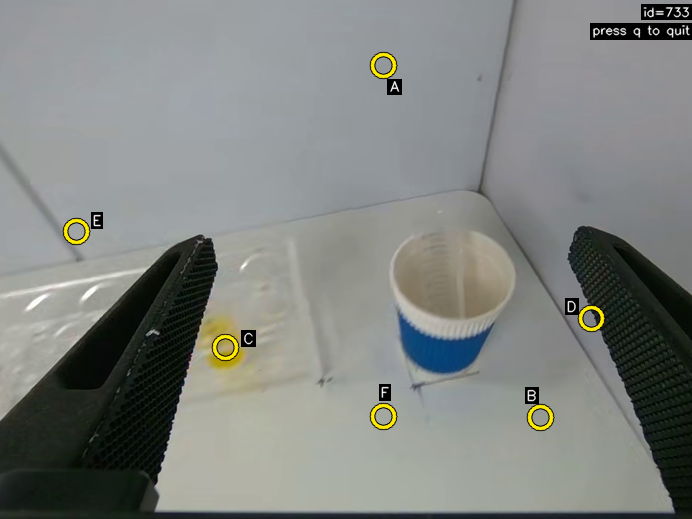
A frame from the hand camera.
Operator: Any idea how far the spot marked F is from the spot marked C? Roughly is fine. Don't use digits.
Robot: Twelve centimetres
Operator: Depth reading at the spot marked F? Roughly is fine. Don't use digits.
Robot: Thirty-three centimetres
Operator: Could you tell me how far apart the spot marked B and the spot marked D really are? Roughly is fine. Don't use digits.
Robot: Eight centimetres
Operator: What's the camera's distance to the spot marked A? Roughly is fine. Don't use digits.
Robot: Thirty-seven centimetres
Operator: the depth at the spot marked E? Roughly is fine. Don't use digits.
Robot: Forty-two centimetres
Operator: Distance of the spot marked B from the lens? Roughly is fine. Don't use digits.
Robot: Thirty-two centimetres
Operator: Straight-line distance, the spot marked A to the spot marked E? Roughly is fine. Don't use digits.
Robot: Thirty centimetres
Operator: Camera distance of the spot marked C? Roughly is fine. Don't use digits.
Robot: Thirty-two centimetres
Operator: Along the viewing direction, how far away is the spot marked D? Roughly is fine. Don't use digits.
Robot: Thirty-four centimetres
